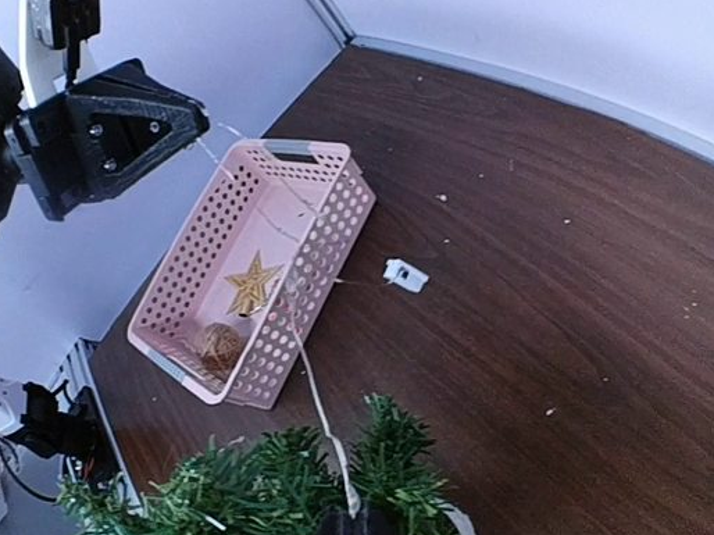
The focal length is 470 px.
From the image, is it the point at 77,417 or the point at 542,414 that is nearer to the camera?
the point at 542,414

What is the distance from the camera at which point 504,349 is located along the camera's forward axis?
0.392m

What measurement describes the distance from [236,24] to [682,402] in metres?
0.758

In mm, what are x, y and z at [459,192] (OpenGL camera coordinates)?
(109, 80, -493)

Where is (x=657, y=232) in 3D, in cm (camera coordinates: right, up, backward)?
(27.1, 3.3, -36.6)

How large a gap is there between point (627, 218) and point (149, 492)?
62.2cm

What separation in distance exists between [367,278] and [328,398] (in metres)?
0.132

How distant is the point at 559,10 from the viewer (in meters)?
0.407

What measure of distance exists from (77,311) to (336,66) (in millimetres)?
613

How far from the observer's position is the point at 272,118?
79.3 centimetres

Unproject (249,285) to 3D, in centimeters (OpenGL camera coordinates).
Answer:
(-13.4, -2.2, -57.6)

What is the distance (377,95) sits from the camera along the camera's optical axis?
25.11 inches

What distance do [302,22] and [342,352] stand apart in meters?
0.573

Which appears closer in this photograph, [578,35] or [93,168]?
[93,168]

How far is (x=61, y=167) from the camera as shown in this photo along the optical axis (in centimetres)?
21.9

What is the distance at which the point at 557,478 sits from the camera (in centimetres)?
32.1

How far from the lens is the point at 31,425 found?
0.483 meters

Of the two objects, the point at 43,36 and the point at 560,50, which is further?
the point at 560,50

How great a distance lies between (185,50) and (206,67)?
4.6 cm

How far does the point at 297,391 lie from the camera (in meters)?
0.477

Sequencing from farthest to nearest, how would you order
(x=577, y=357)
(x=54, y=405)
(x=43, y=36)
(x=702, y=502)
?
(x=54, y=405), (x=577, y=357), (x=702, y=502), (x=43, y=36)

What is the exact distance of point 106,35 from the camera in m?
0.554

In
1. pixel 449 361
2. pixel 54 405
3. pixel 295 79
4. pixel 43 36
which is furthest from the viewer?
pixel 295 79
